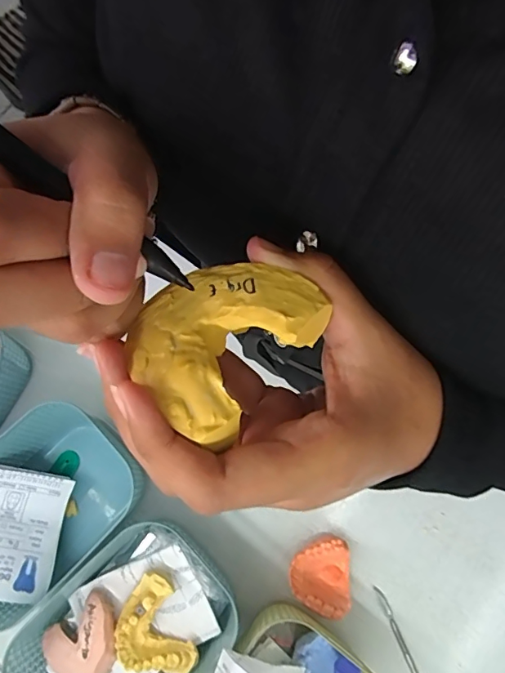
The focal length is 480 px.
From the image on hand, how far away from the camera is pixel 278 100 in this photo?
16.9cm

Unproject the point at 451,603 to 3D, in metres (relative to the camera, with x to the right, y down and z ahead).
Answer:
(0.169, 0.230, 0.422)

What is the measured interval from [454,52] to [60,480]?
15.93 inches

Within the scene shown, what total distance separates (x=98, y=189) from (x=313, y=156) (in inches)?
3.29

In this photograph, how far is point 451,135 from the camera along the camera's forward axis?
152mm

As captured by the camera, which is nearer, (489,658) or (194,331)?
(194,331)

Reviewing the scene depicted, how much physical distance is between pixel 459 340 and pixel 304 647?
0.316 metres

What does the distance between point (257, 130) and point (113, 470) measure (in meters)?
0.364

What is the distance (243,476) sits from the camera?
0.456ft

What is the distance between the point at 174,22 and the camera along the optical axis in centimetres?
17.3

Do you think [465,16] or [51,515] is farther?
[51,515]

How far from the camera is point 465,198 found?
15.6 centimetres

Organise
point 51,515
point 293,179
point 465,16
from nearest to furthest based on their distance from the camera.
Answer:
point 465,16 → point 293,179 → point 51,515

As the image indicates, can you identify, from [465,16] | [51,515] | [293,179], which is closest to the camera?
[465,16]

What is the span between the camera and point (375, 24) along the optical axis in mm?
152

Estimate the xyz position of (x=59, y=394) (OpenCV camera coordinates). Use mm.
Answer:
(-199, 60, 480)

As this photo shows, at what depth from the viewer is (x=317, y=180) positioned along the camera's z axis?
0.172 m

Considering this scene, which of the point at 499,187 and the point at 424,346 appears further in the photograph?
the point at 424,346

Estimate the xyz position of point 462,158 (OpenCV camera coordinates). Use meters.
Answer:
(0.063, -0.054, 0.153)

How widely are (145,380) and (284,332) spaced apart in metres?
0.046

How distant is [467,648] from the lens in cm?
41.1

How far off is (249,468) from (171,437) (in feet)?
0.081

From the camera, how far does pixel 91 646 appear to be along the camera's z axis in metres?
0.357
